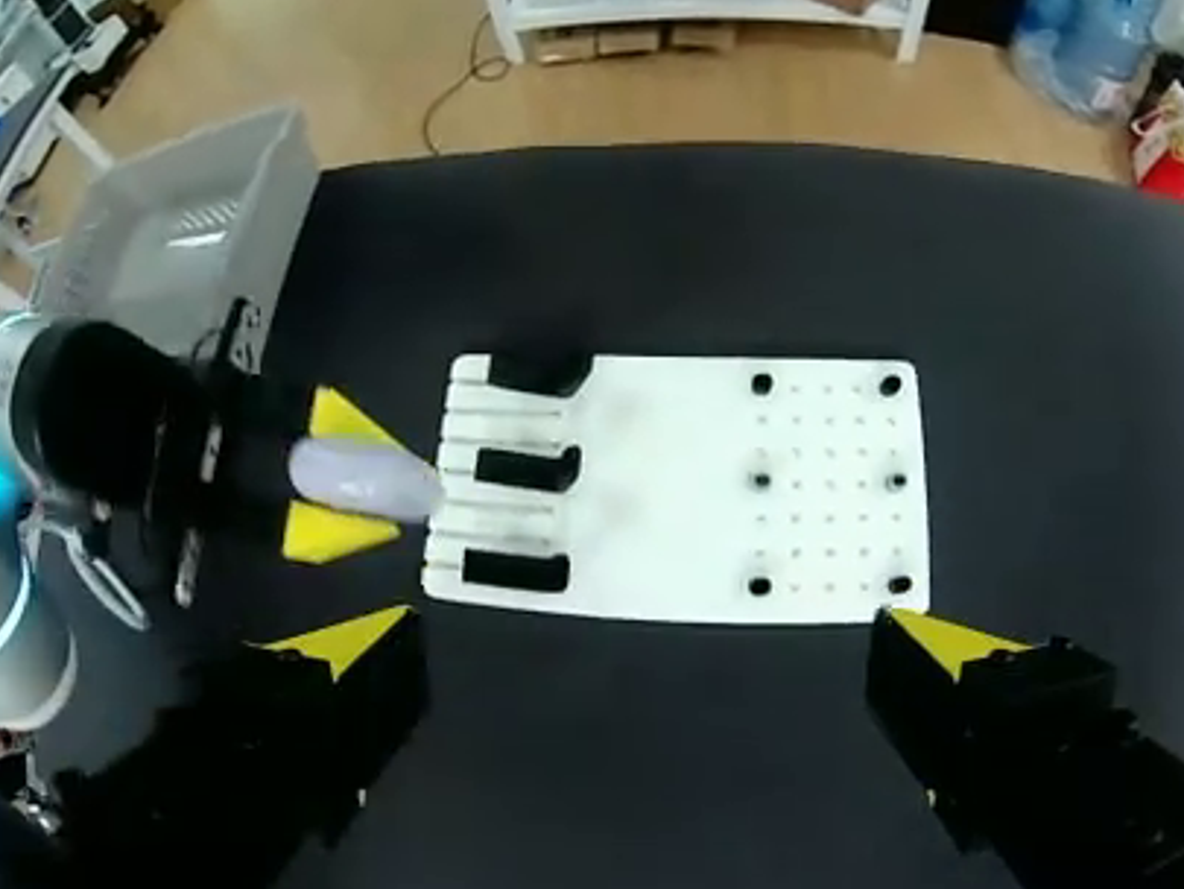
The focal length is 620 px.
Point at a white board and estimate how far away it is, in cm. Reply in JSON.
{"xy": [714, 492], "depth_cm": 34.9}
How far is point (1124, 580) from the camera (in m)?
0.31
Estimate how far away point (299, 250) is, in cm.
45.0
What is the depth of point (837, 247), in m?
0.41
